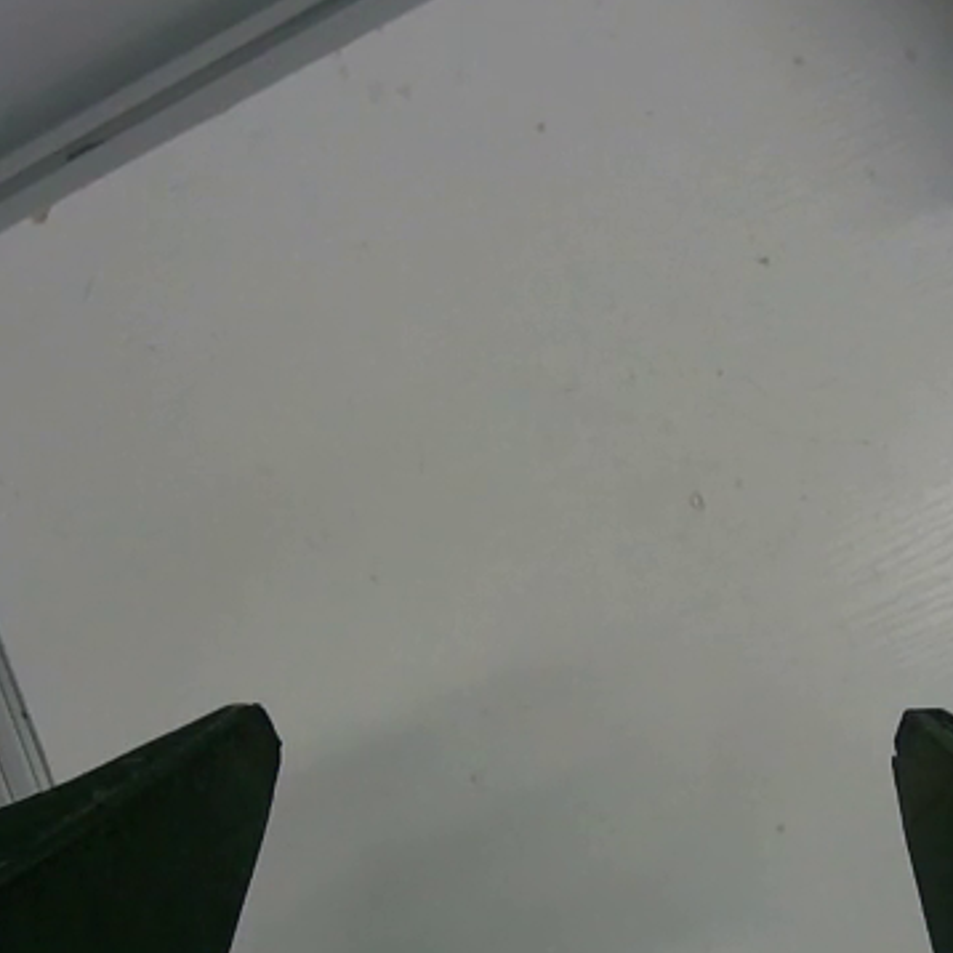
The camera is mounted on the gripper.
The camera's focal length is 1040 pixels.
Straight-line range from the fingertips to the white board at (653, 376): 28.7 centimeters.
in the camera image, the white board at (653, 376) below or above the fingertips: Above.
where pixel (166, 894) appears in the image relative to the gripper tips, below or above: Below.
